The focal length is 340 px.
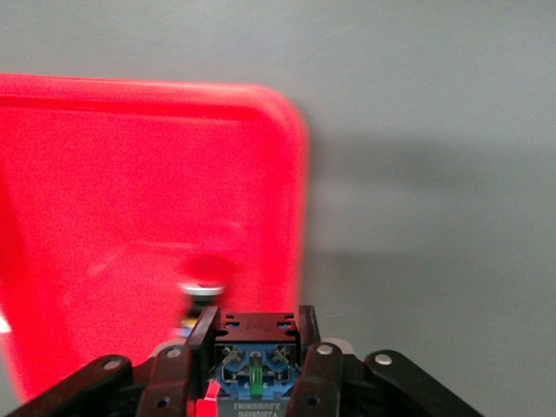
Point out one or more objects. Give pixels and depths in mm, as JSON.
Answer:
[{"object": "red-capped button", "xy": [204, 281], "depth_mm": 261}]

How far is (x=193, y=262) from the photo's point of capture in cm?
28.7

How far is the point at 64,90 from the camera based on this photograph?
9.41 inches

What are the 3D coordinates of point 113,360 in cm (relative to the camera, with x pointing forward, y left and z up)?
(11.1, 5.6, -4.9)

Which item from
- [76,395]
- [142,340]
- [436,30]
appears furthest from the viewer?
[142,340]

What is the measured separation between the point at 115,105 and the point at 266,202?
12.8 cm

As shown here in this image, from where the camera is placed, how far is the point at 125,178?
26.3 cm

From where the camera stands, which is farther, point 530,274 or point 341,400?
point 530,274

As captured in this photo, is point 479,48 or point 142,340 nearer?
point 479,48

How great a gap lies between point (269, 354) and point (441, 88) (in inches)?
7.69

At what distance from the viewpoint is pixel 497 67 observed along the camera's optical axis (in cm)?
21.1

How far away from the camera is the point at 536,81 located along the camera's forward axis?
0.21m

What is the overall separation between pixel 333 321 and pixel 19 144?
294 millimetres

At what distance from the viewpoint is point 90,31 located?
0.22 metres

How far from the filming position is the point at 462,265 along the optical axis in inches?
10.49

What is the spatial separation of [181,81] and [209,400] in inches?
7.80

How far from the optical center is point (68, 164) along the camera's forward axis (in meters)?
0.26

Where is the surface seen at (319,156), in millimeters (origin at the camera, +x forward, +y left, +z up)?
(242, -28, 40)
